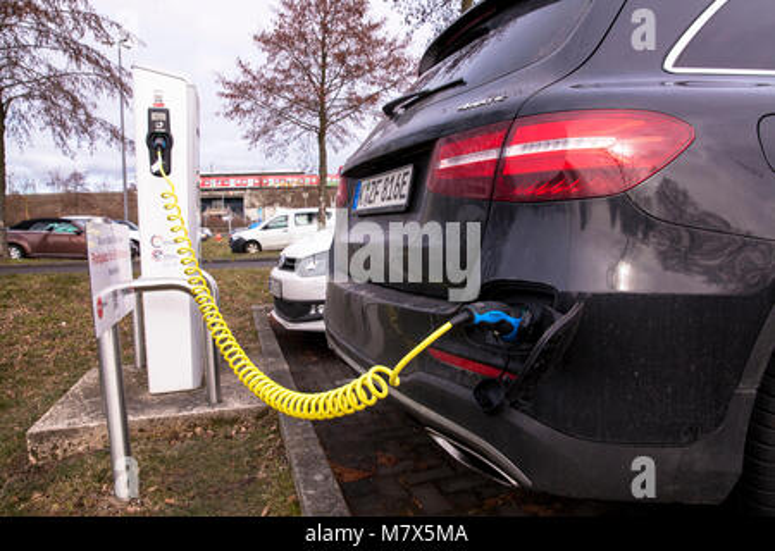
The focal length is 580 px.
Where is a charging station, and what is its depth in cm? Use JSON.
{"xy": [157, 240], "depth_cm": 318.2}
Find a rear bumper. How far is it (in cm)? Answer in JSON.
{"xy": [582, 457], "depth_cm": 156.6}
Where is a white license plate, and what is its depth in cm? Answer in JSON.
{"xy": [384, 191], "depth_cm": 225.4}
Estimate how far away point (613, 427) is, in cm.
156.2
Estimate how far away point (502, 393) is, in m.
1.623
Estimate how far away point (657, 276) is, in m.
1.539
